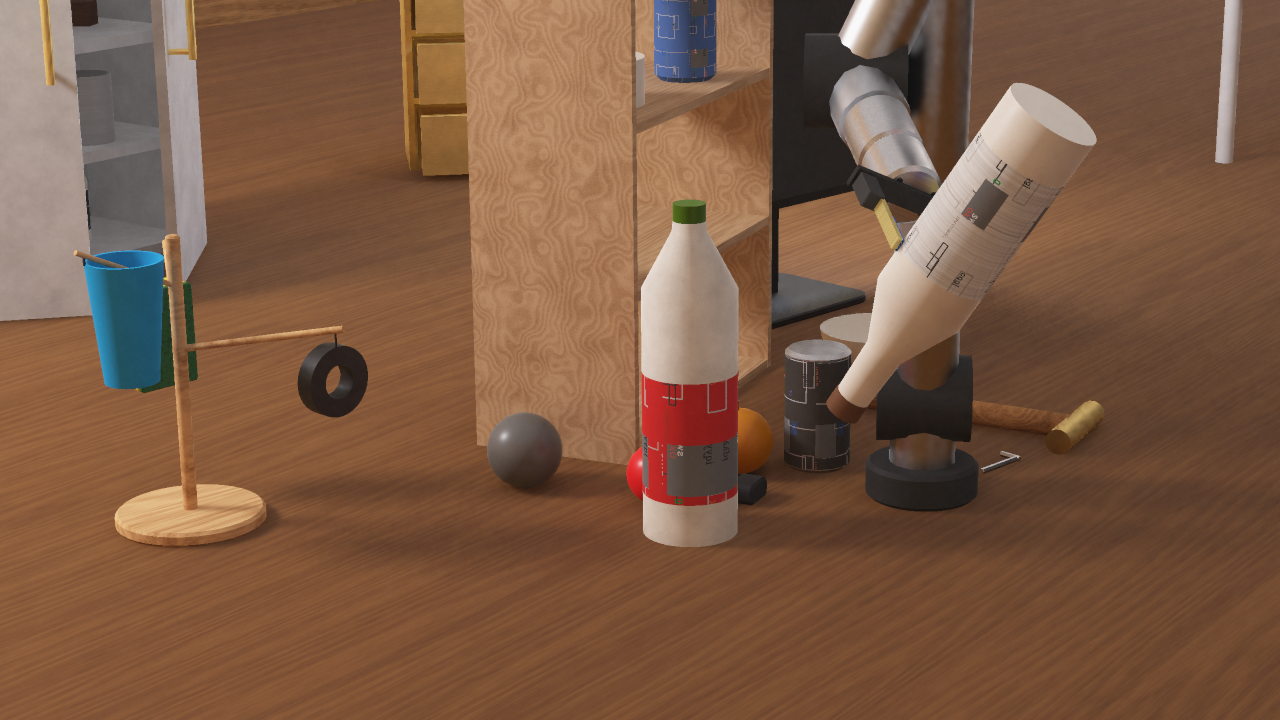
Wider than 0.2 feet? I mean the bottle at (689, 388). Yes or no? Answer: Yes.
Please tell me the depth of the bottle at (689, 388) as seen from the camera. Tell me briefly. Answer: The distance between the lens and the bottle at (689, 388) is 6.8 feet.
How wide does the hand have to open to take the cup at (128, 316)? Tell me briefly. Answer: The cup at (128, 316) is approximately 0.2 feet in width.
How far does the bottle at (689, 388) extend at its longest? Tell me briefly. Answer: The overall length of the bottle at (689, 388) works out to 1.0 feet.
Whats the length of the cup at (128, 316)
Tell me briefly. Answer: Judging from the image, the cup at (128, 316) is about 0.4 feet long.
